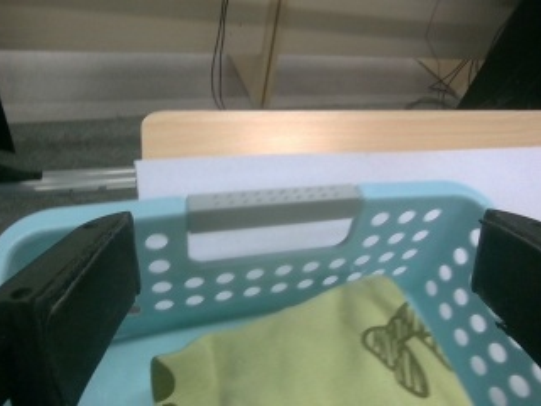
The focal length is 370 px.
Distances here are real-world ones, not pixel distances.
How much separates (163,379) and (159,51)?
1.290 metres

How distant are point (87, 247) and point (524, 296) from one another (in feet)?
0.299

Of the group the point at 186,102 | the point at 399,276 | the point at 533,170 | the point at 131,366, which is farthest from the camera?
the point at 186,102

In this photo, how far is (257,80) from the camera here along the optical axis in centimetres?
151.0

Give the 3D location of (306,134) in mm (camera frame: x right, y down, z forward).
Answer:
(37, -71, 379)

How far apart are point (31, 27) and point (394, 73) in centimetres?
152.2

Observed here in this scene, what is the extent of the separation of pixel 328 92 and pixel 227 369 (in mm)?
1743

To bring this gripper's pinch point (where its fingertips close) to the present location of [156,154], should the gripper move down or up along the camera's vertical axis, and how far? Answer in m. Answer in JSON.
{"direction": "up", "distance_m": 0.050}

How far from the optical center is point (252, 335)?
16.4 cm

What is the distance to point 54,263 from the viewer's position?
68 millimetres

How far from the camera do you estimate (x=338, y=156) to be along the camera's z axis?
32.6 centimetres

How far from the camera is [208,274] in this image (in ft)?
0.582

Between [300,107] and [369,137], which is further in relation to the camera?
[300,107]

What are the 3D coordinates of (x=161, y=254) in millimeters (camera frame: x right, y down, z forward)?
(-48, 22, 160)

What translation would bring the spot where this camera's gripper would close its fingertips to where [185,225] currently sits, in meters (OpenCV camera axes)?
(-0.045, 0.002, 0.040)

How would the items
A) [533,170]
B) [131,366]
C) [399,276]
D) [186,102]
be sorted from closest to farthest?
[131,366] < [399,276] < [533,170] < [186,102]

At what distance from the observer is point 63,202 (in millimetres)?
1077

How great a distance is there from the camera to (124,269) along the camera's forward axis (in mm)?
85

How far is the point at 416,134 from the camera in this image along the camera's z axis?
414mm

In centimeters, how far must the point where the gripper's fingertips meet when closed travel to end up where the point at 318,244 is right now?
14.3

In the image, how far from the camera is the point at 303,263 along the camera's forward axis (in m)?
0.190

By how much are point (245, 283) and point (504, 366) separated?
0.129 m

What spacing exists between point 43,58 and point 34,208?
0.780 meters

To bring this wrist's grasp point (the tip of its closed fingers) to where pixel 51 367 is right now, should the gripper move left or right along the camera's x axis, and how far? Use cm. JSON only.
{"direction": "left", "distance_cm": 4.5}

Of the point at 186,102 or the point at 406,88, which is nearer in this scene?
the point at 186,102

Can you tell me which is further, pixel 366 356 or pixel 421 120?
pixel 421 120

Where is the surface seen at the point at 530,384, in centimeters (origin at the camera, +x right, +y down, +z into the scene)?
(11.4, 8.0, 16.0)
